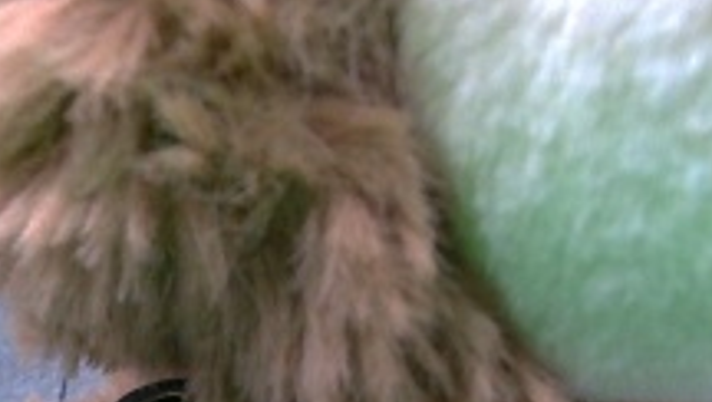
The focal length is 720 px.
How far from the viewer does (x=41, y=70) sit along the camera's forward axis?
5.8 centimetres

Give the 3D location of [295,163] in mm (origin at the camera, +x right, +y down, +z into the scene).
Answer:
(-5, -3, 56)

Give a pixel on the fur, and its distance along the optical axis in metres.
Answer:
(271, 189), 0.057 metres

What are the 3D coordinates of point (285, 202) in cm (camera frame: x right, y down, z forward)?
(-0.5, 0.0, 5.7)

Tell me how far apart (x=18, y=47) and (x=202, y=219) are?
0.019 metres

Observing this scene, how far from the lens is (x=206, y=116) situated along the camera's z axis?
0.057 meters

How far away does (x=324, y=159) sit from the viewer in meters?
0.056

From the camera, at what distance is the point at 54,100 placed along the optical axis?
0.058m

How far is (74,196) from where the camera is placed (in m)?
0.059

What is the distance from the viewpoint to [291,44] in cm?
5.7

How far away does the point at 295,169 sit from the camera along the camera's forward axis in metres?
0.056

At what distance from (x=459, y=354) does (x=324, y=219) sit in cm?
1.5

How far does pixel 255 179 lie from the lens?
57mm
